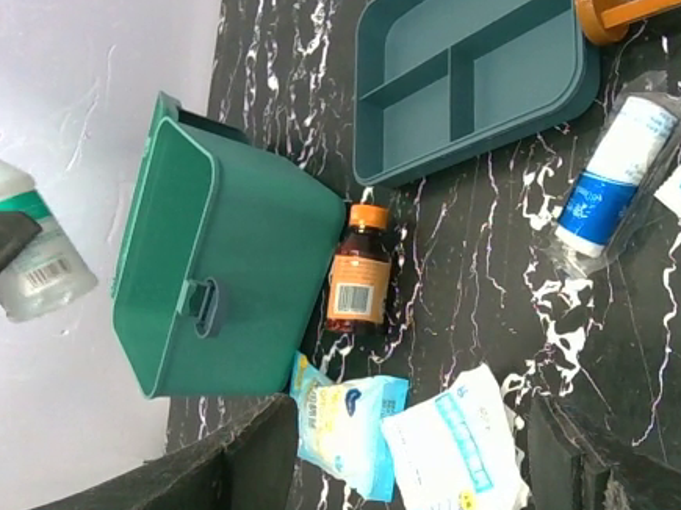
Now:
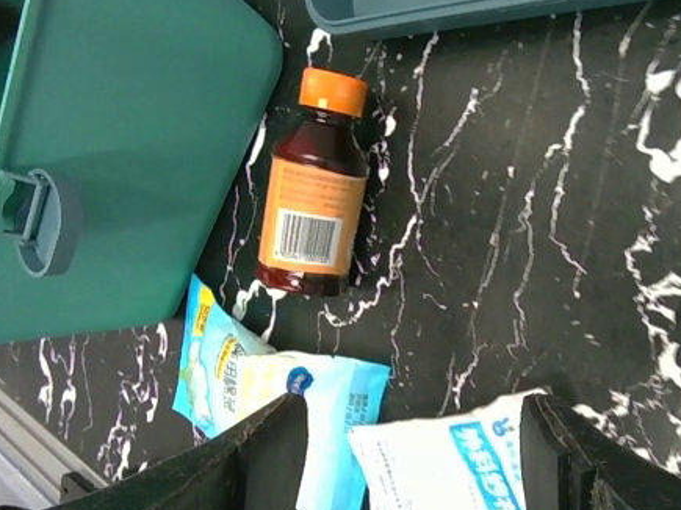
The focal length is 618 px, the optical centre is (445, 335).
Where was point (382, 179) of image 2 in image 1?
[400, 265]
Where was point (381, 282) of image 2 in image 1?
[402, 327]
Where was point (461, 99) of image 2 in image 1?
[438, 210]
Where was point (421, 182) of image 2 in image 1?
[421, 261]
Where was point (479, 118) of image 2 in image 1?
[448, 218]
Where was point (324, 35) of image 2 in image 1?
[369, 191]
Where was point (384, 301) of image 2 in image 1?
[404, 339]
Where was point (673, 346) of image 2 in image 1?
[553, 323]
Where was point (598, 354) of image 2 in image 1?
[516, 339]
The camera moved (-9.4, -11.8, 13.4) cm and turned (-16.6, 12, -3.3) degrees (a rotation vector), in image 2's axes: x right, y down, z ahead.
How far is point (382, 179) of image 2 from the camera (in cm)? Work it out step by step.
Same point in image 1: (400, 265)
Lens distortion: small
Corrected for the turn = (400, 265) rotated by (16.6, -12, 3.3) degrees = (266, 57)
Shift in y = 57 - 179 = -122 px
Pixels from centre = 57 - 335 = -278 px
Depth = (focal length · move down - pixels from centre · move ahead) / shift = (618 · (-11.8) - (-278) · 13.4) / (-122) = (-7292.4 - (-3725.2)) / (-122) = -3567.2 / (-122) = 29.2 cm
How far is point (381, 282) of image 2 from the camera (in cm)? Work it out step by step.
Same point in image 1: (402, 327)
Lens distortion: small
Corrected for the turn = (402, 327) rotated by (16.6, -12, 3.3) degrees = (268, 131)
Shift in y = 131 - 282 = -151 px
Pixels from centre = 131 - 335 = -204 px
Depth = (focal length · move down - pixels from centre · move ahead) / shift = (618 · (-11.8) - (-204) · 13.4) / (-151) = (-7292.4 - (-2733.6)) / (-151) = -4558.8 / (-151) = 30.2 cm
